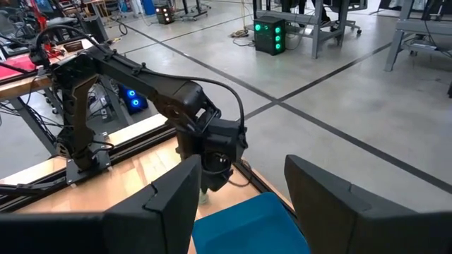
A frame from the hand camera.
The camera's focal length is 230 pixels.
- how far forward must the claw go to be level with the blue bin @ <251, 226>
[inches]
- 11.6 inches.
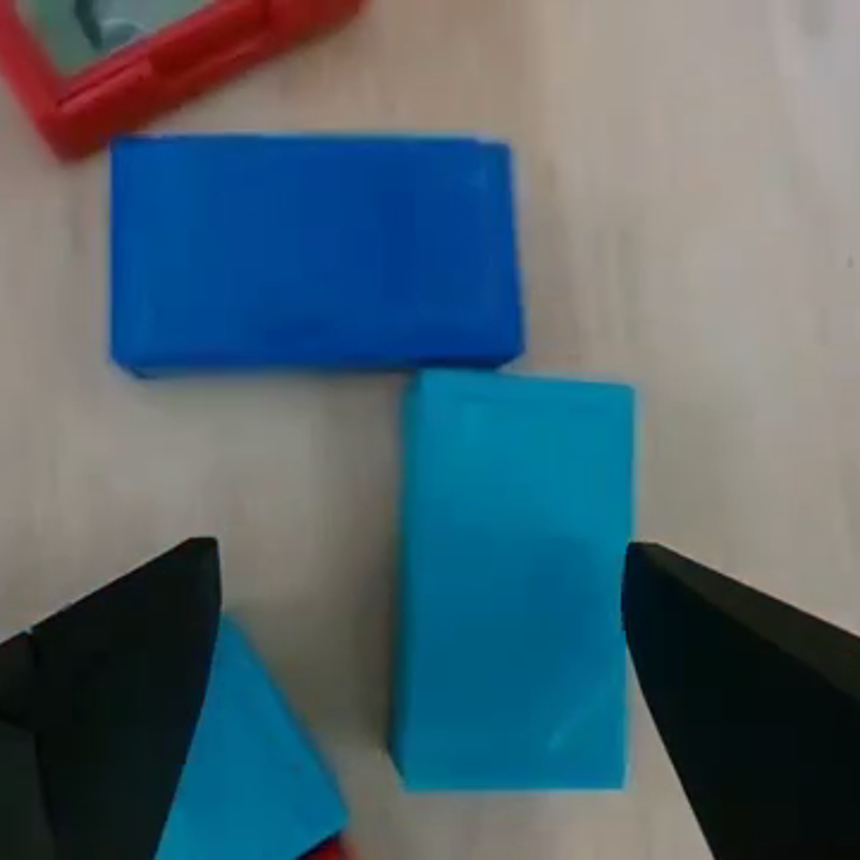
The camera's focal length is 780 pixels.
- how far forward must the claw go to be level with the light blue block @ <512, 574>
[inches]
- 0.3 inches.
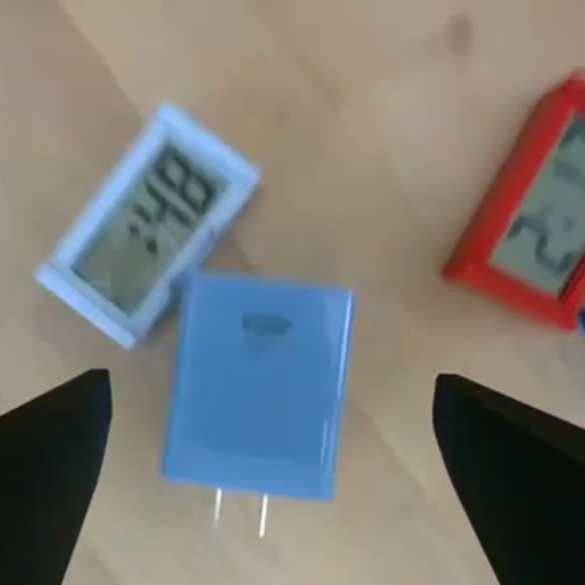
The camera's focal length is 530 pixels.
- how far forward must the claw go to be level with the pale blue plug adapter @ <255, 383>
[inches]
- 1.0 inches.
